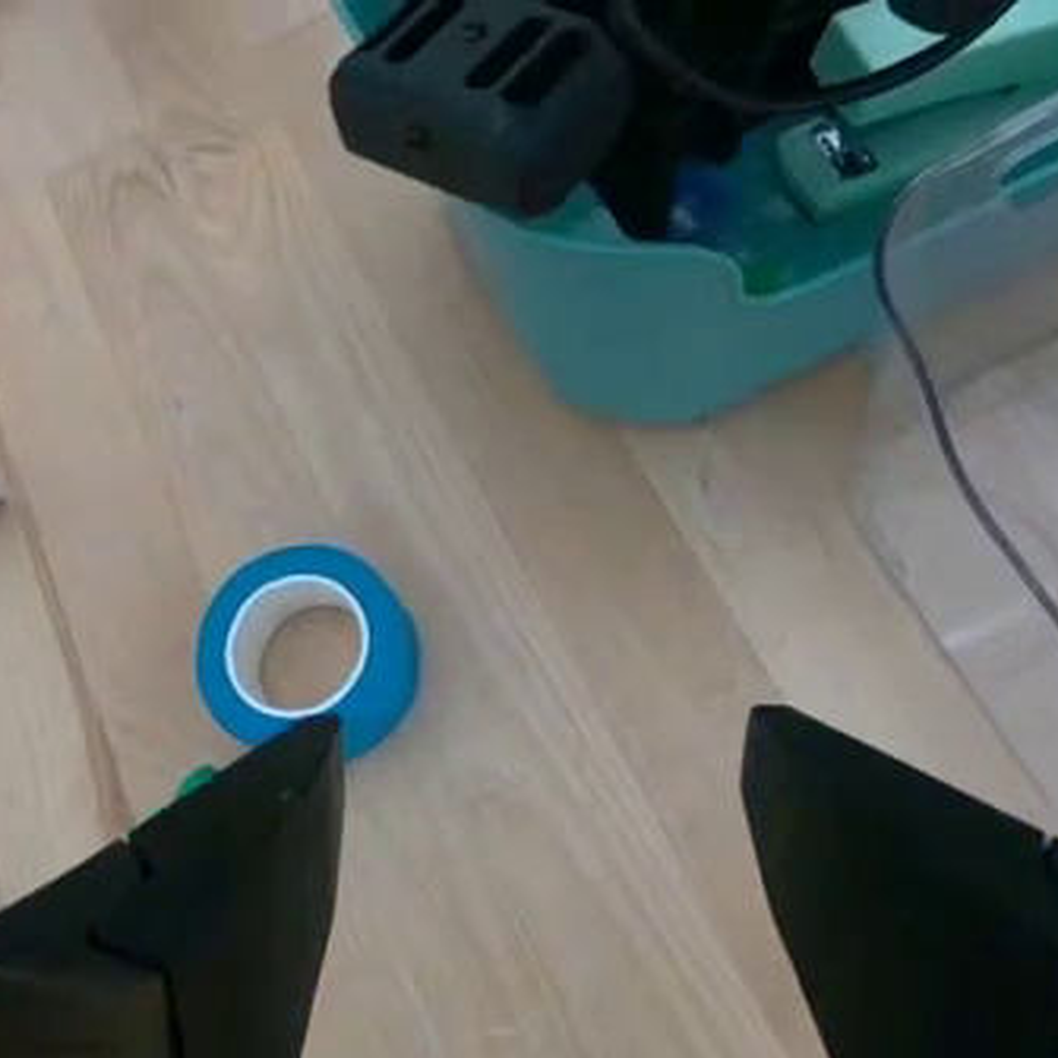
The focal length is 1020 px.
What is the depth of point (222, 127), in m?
0.393
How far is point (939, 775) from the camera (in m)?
0.275
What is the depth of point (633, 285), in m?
0.224
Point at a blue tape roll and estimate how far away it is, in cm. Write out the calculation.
Location: (301, 579)
Opposite edges: (201, 634), (418, 661)
Apparent span = sqrt((418 - 201)^2 + (661 - 634)^2) = 219 px
Physical span ≈ 6.4 cm
Depth = focal length * physical span / apparent span = 1020 * 6.4 / 219 = 29.8 cm
